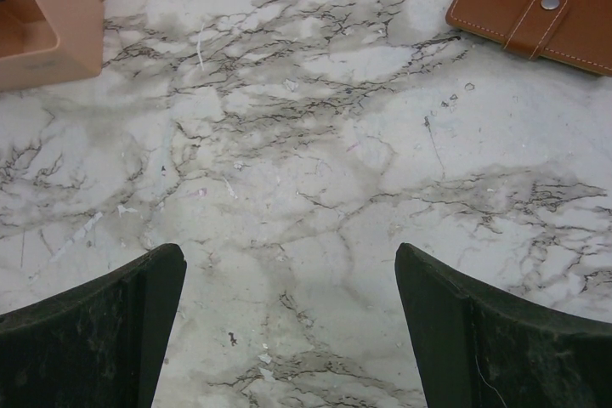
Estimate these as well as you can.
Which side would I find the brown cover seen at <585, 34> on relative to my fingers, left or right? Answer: right
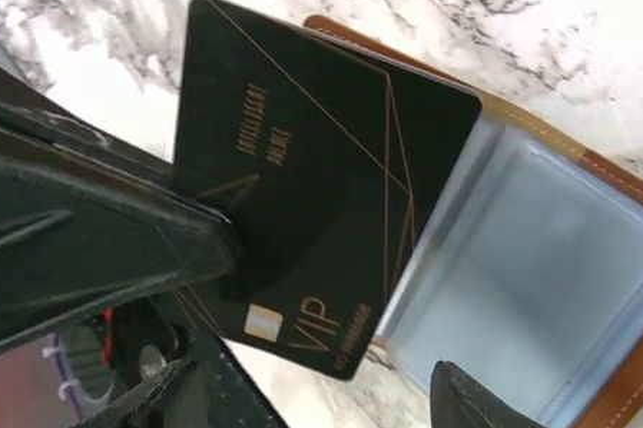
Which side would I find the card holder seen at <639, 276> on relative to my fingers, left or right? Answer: right
